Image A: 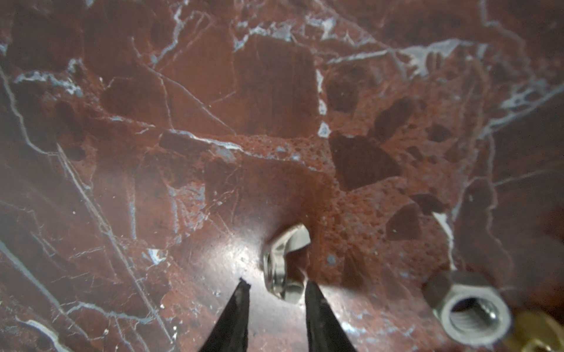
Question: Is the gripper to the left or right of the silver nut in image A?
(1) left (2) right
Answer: 1

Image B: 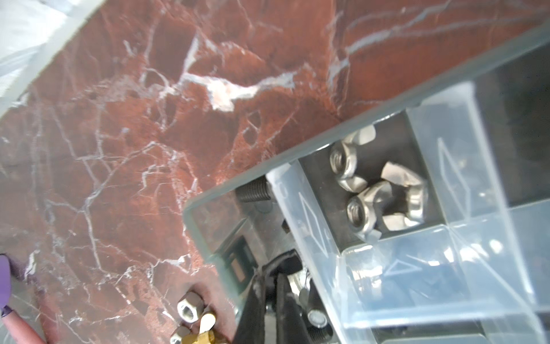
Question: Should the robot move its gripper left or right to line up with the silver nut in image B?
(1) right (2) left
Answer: 2

